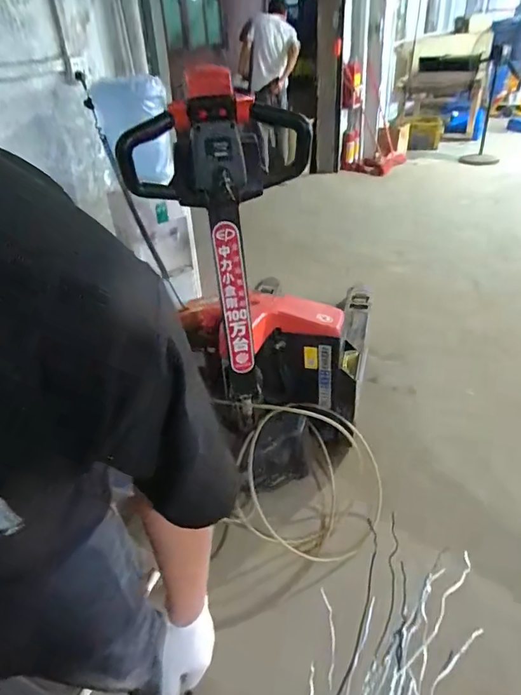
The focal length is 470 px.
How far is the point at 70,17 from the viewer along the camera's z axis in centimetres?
150.6

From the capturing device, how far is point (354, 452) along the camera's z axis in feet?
4.981

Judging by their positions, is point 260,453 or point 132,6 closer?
point 260,453

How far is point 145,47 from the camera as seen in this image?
67.69 inches

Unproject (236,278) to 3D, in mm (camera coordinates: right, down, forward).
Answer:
(-57, -159, 1089)

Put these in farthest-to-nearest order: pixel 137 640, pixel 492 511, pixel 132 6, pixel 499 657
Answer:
pixel 492 511, pixel 132 6, pixel 499 657, pixel 137 640

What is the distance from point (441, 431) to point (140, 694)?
5.069 ft

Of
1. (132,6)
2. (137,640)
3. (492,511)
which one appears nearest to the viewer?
(137,640)

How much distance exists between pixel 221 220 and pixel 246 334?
0.300 metres

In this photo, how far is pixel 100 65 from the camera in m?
1.595

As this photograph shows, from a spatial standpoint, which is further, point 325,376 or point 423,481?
point 423,481

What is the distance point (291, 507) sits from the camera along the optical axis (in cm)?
156.7

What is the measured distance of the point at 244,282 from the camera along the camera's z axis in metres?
1.100

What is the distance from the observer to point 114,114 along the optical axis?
161.2cm

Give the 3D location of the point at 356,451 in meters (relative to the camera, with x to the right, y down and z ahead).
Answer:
(0.310, 0.334, 1.516)

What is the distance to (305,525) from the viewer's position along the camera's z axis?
1500 millimetres

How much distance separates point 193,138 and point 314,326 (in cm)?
67.2

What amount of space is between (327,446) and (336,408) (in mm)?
130

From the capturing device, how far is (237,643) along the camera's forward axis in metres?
1.137

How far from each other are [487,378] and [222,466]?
1.953 m

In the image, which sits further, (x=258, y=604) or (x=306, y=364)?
(x=306, y=364)

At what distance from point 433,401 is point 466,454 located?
0.257 m

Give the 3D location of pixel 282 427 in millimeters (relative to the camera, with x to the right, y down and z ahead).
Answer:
(66, 244, 1426)
